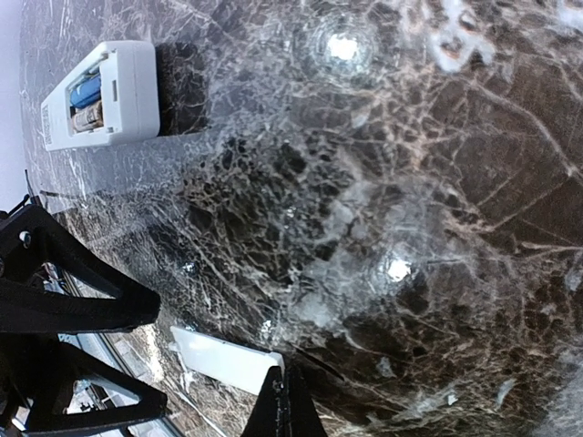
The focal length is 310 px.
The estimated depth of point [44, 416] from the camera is 10 cm.
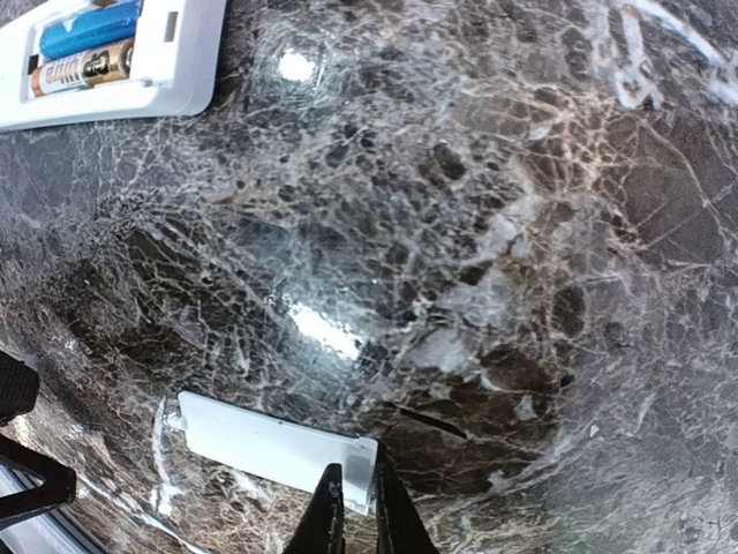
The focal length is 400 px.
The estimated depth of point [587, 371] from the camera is 8 cm.
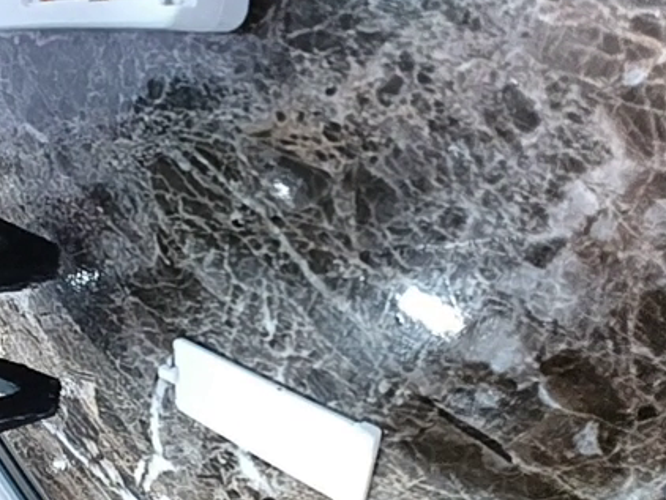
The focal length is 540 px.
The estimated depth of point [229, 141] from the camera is 11 cm.
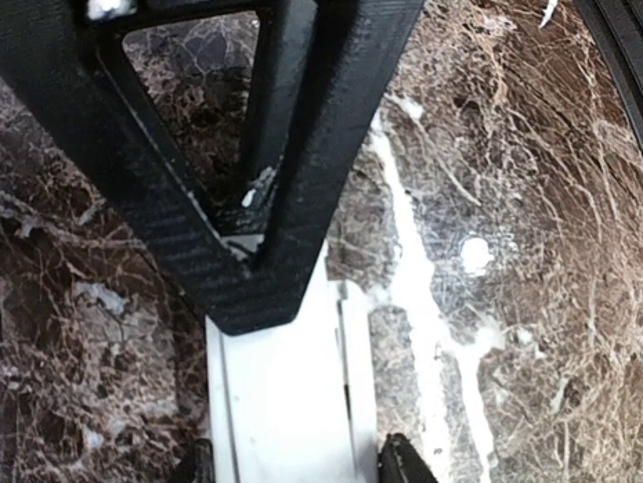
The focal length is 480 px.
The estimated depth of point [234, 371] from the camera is 9 cm.
